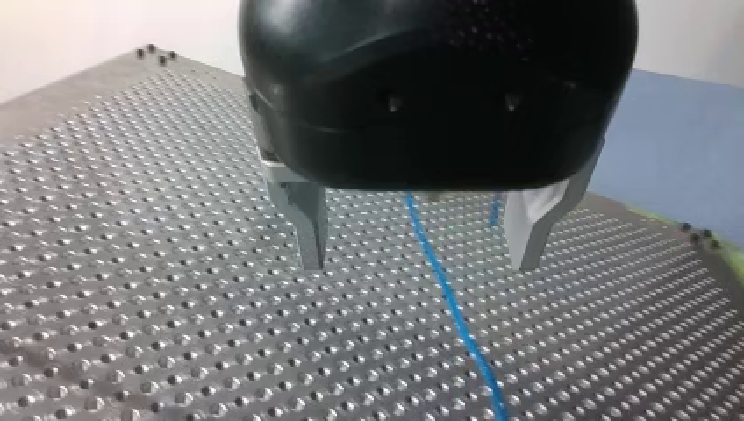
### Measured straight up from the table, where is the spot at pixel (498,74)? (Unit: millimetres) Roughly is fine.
249mm

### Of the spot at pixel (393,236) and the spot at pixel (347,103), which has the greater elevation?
The spot at pixel (347,103)

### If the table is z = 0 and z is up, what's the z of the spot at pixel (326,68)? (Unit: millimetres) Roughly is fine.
242mm

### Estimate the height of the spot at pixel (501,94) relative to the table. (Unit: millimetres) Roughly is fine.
245mm

